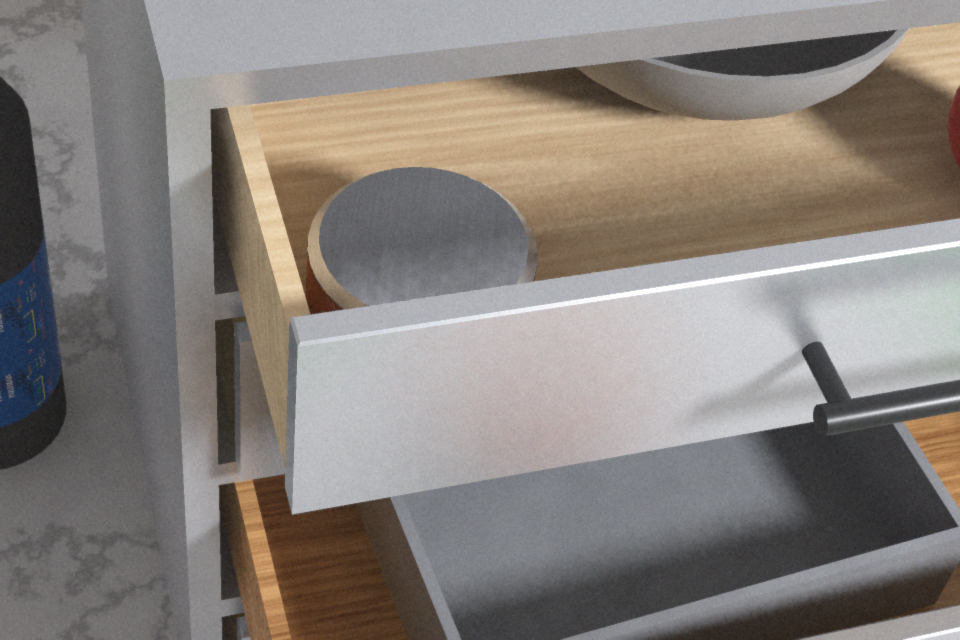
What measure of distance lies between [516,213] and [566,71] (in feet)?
0.43

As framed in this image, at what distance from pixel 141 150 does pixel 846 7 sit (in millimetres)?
282

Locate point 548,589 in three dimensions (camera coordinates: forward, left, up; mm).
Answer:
(837, -33, -131)

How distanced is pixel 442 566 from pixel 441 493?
4.3 cm

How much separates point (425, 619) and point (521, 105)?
233mm

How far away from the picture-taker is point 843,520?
88.2 centimetres

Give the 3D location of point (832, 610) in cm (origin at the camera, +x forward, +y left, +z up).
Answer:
(81.8, -16.7, -13.8)

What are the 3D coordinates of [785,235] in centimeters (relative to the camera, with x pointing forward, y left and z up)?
(70.4, -12.5, 3.4)

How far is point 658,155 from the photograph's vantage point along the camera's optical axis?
2.386 feet

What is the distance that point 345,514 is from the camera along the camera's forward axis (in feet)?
2.81

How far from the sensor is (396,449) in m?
0.58

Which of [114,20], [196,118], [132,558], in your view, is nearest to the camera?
[196,118]

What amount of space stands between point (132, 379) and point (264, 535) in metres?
0.27

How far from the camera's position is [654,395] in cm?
60.0

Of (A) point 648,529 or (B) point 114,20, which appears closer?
(B) point 114,20

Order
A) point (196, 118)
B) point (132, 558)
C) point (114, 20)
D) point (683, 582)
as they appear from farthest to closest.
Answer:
point (132, 558) → point (683, 582) → point (114, 20) → point (196, 118)

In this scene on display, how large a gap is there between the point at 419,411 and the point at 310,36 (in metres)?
0.14

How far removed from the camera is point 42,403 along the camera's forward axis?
0.99m

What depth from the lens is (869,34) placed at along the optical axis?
0.75 metres

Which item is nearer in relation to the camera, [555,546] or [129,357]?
[555,546]

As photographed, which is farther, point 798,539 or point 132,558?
point 132,558

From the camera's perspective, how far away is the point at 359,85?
1.954 ft

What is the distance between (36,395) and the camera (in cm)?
98.0
